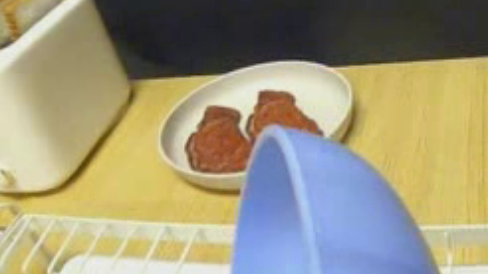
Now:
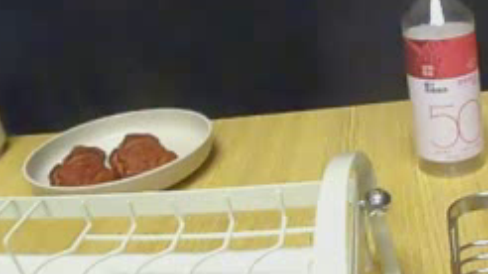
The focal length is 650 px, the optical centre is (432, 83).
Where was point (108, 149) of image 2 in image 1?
[243, 113]
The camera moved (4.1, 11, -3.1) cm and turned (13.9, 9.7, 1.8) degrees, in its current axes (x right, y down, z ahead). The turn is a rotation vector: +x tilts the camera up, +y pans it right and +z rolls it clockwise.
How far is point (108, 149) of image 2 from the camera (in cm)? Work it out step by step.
Match in image 1: (243, 113)
Lens distortion: too large to triangulate
Depth by eye ≈ 60.8 cm
